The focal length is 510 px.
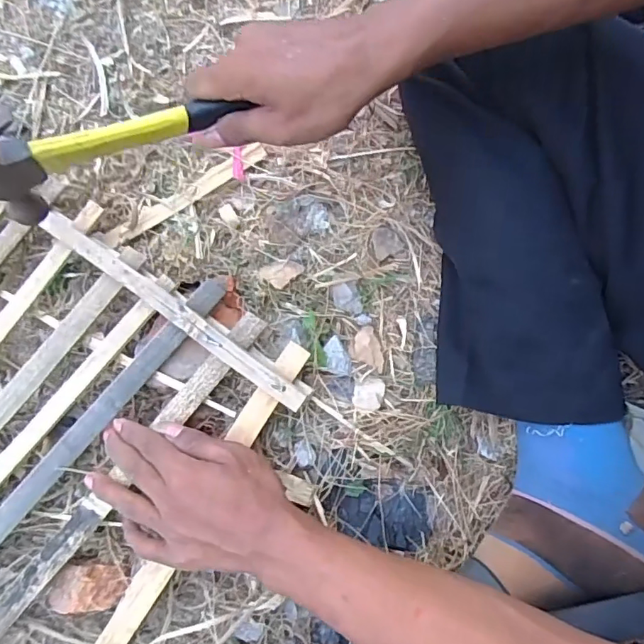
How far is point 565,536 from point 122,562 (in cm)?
33.7

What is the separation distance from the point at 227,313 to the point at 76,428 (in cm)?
14.9

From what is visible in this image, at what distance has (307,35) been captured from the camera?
0.31 m

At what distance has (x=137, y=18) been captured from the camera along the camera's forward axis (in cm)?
52.4

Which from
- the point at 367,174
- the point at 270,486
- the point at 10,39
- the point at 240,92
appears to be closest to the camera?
the point at 240,92

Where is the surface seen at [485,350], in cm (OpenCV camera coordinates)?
(12.9, 2.2, 39.3)

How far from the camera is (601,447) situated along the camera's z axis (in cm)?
35.9

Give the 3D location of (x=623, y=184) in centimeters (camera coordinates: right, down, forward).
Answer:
(20.5, -9.4, 33.6)

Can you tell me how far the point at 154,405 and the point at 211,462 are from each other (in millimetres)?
101

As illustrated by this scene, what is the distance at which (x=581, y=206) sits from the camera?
1.156ft

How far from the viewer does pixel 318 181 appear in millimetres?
469

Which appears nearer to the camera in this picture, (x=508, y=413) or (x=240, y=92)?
(x=240, y=92)

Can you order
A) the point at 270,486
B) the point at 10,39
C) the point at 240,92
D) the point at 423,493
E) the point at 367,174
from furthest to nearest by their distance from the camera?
the point at 10,39
the point at 367,174
the point at 423,493
the point at 270,486
the point at 240,92

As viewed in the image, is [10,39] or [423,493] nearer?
[423,493]

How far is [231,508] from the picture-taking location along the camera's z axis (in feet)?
1.17

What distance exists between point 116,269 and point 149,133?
0.14 meters

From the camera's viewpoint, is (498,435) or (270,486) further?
(498,435)

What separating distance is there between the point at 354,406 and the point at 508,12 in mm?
292

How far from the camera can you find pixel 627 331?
0.37 m

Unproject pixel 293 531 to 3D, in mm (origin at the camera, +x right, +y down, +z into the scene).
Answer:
(-19, 140, 335)

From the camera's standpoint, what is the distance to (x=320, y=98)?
0.31m

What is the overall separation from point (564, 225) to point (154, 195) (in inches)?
14.00

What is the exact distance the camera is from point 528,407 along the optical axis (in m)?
0.37
